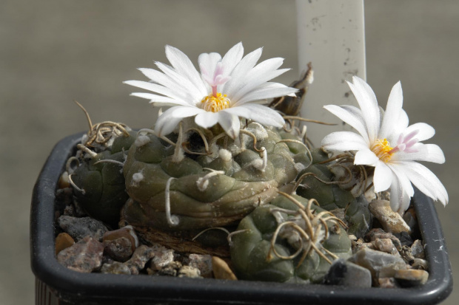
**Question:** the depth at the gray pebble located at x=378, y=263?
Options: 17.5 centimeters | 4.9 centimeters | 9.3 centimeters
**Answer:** 17.5 centimeters

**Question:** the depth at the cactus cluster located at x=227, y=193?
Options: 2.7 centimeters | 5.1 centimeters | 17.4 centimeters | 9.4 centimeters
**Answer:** 17.4 centimeters

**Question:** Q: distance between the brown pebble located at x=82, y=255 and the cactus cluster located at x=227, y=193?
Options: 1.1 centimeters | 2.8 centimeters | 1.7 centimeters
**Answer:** 2.8 centimeters

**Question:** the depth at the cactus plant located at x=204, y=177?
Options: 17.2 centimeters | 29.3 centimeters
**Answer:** 17.2 centimeters

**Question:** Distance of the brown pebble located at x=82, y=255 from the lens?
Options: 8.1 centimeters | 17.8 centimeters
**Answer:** 17.8 centimeters

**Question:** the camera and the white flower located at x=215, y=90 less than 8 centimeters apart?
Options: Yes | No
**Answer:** No

